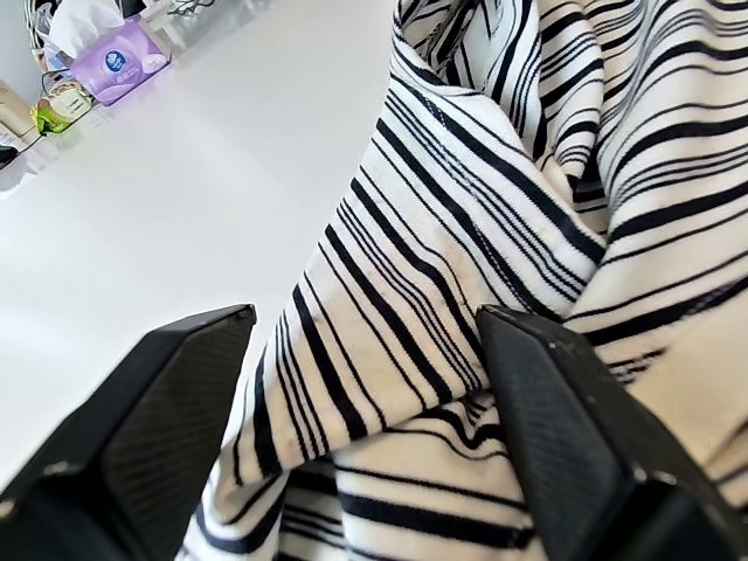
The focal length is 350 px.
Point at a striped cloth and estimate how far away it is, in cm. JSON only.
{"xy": [562, 209], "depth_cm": 9.0}
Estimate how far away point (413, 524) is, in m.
0.076
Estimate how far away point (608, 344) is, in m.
0.081
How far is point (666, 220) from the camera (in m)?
0.082
